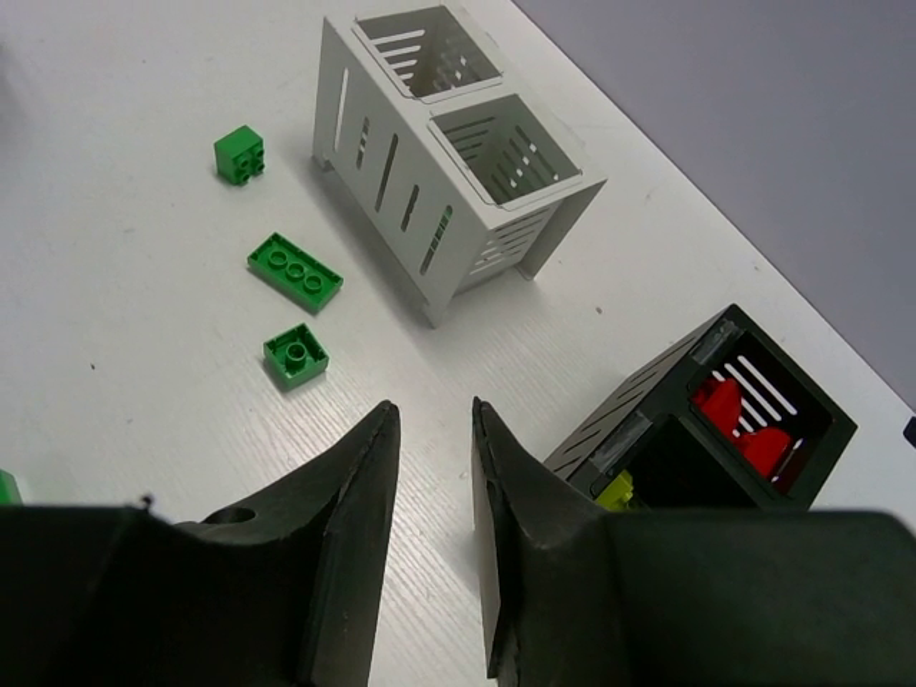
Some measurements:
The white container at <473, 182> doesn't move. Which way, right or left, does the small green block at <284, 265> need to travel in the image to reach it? Right.
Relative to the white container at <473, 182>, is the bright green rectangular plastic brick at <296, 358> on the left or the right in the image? Left.
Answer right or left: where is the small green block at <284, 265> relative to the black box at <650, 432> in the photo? Left.
